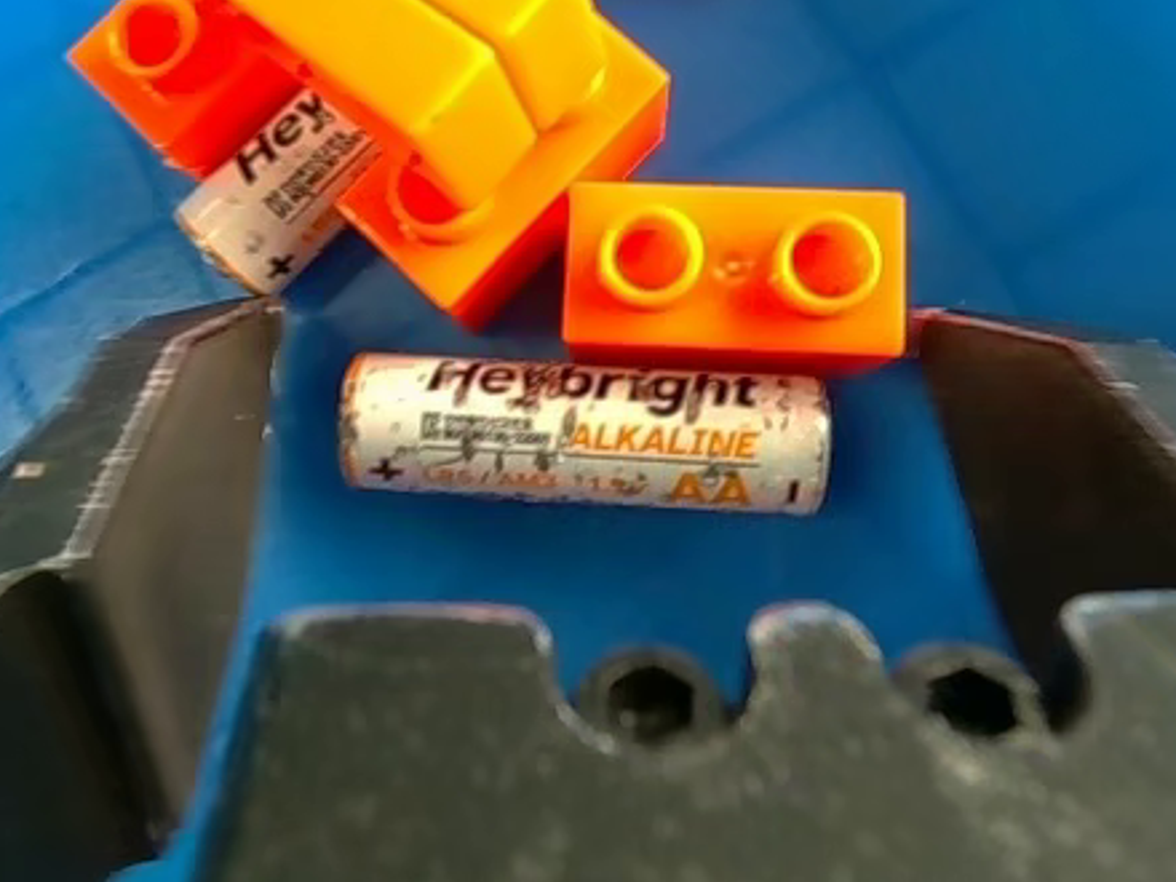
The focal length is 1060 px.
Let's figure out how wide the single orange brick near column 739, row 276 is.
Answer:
17 mm.
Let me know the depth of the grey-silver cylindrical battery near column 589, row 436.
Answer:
101 mm.
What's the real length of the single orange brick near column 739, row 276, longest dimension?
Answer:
31 mm.
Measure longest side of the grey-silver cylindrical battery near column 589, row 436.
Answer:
48 mm.
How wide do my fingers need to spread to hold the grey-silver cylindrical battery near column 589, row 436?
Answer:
13 mm.
